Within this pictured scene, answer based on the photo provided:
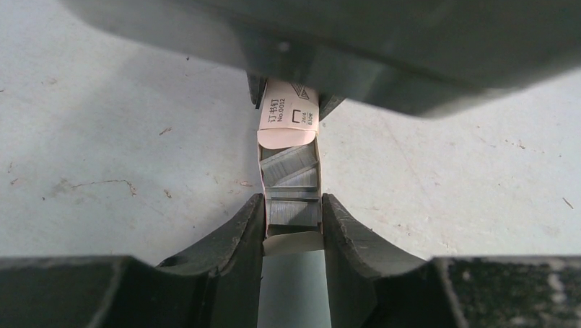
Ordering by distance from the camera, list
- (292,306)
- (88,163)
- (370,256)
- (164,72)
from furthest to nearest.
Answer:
(164,72), (88,163), (292,306), (370,256)

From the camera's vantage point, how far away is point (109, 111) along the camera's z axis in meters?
0.177

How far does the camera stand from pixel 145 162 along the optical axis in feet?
0.540

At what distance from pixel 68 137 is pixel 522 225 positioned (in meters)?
0.248

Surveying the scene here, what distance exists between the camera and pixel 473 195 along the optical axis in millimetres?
167

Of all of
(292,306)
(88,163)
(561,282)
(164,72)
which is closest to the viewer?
(561,282)

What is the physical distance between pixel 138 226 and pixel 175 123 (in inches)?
2.33

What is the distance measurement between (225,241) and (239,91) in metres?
0.121

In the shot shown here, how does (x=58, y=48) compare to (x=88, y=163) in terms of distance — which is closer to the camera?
(x=88, y=163)

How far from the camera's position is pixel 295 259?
0.148 meters

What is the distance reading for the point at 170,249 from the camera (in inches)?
5.77

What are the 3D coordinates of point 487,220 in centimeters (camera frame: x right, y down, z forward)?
(10.5, 3.0, 16.1)

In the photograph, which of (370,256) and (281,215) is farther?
(281,215)

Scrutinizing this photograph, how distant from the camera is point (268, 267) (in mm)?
146

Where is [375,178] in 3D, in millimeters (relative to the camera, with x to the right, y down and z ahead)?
(47, 8, 168)

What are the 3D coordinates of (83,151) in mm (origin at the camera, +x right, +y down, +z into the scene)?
(-110, -7, 165)

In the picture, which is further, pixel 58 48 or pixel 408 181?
pixel 58 48

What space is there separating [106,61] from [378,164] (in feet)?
0.575

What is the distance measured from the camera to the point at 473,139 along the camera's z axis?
0.598 feet

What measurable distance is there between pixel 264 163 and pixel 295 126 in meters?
0.023

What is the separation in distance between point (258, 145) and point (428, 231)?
0.097m

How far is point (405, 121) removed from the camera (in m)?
0.185

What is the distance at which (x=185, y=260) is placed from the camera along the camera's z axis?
7.3 cm
